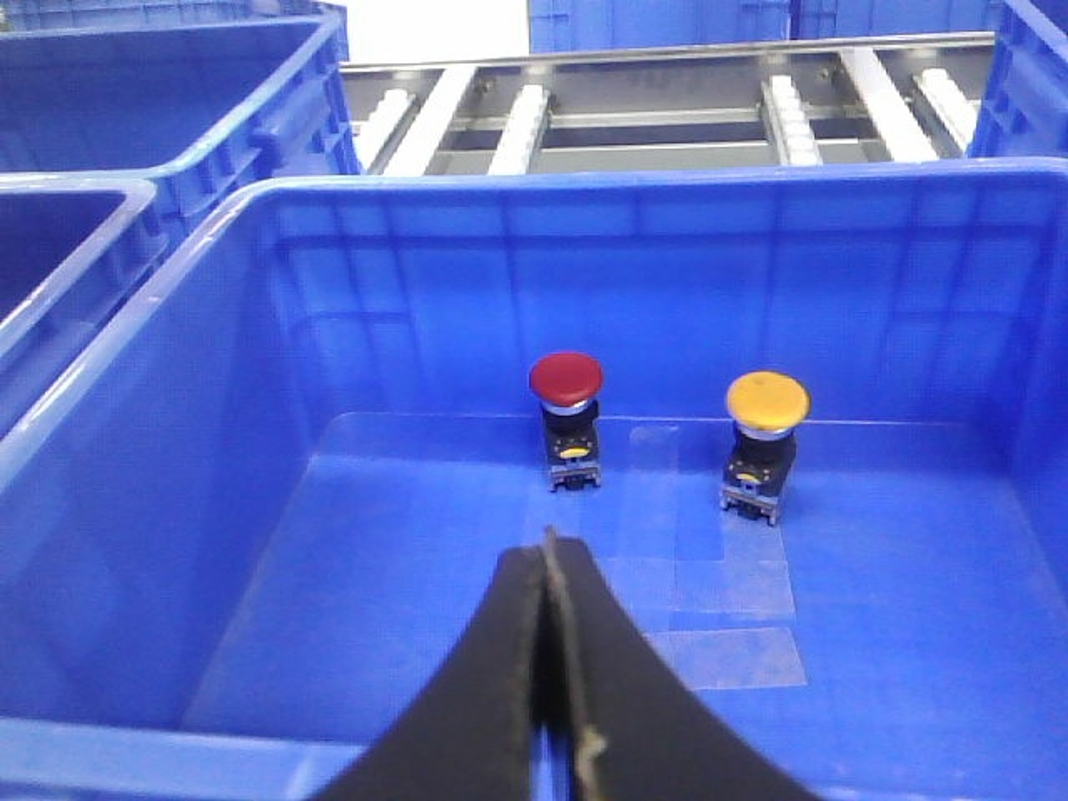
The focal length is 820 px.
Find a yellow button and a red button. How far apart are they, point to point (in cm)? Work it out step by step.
Yellow button: pixel (765, 401), depth ≈ 40.0 cm
Red button: pixel (564, 379), depth ≈ 42.9 cm
Gap across the image ≈ 9.7 cm
Depth gap = 42.9 - 40.0 = 2.9 cm
Total distance = sqrt(gap across the image^2 + depth gap^2) = sqrt(9.7^2 + 2.9^2) = 10.1 cm
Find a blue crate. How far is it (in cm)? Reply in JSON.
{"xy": [161, 109], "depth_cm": 76.5}
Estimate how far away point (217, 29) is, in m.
0.719
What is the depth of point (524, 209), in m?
0.428
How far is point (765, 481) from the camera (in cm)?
41.7
